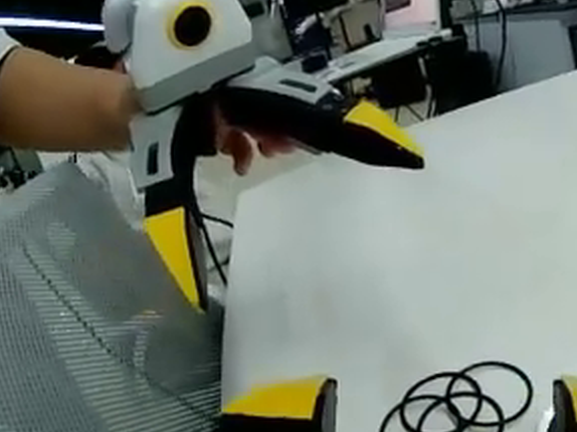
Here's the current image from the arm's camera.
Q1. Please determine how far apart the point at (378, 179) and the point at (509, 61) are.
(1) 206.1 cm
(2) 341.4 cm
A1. 1

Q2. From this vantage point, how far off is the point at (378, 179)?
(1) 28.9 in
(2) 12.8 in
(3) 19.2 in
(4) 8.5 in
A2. 3

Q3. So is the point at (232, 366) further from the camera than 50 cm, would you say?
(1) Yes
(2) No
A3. 2

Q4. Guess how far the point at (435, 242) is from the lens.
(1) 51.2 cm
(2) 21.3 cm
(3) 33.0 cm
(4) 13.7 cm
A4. 3

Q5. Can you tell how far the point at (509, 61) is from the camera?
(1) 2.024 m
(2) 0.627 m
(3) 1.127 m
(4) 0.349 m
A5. 1

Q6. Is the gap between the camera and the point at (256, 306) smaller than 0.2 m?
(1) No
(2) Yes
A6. 1

